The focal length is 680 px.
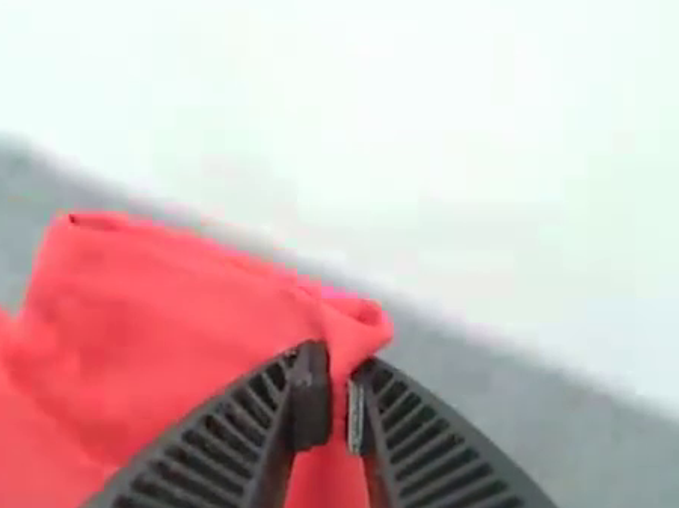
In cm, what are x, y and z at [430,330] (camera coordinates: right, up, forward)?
(6.9, -5.8, 51.8)

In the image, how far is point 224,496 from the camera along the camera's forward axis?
93mm

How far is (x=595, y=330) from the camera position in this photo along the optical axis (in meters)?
0.497

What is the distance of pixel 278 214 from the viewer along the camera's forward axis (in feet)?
1.749

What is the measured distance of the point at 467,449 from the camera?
3.93 inches

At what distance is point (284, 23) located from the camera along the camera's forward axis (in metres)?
0.433

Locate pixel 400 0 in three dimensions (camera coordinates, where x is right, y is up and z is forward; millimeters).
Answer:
(35, 147, 395)

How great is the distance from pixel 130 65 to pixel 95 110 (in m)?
0.058

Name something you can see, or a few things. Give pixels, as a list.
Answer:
- red shirt (113, 373)

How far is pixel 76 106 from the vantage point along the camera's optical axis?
541 millimetres

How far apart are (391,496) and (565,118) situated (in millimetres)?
355

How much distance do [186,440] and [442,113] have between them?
0.362m

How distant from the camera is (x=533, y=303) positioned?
501mm

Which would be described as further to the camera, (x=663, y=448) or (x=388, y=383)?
(x=663, y=448)

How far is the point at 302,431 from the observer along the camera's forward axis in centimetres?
12.2

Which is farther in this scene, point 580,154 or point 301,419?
point 580,154

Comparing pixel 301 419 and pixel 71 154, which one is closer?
pixel 301 419

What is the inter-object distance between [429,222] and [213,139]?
173 mm
